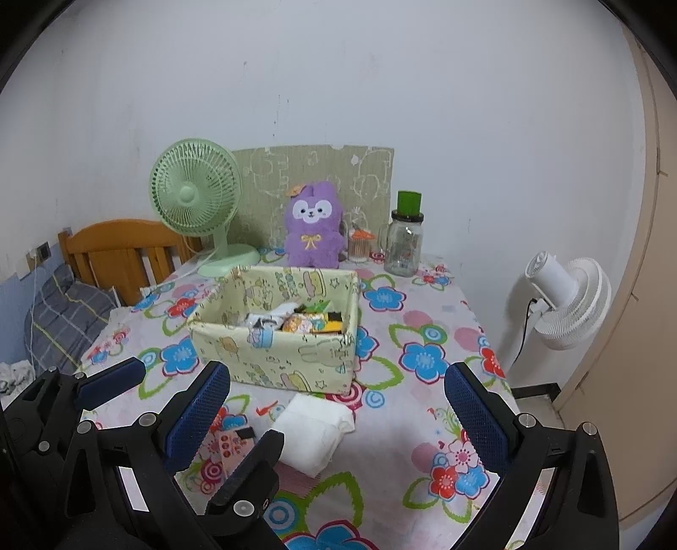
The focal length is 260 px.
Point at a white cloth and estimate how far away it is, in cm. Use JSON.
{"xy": [313, 424], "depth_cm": 24.5}
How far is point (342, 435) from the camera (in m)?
0.249
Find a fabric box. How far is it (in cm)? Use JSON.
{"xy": [266, 358], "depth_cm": 27.5}
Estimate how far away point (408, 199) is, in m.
0.508
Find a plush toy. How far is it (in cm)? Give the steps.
Pixel: (313, 243)
Edge pixels: (285, 224), (339, 224)
Apparent size = 339 - 285 = 54 px
Actual size ≈ 12.6 cm
Distance = focal length * actual size / apparent size = 260 * 12.6 / 54 = 60.7 cm
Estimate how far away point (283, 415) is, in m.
0.263
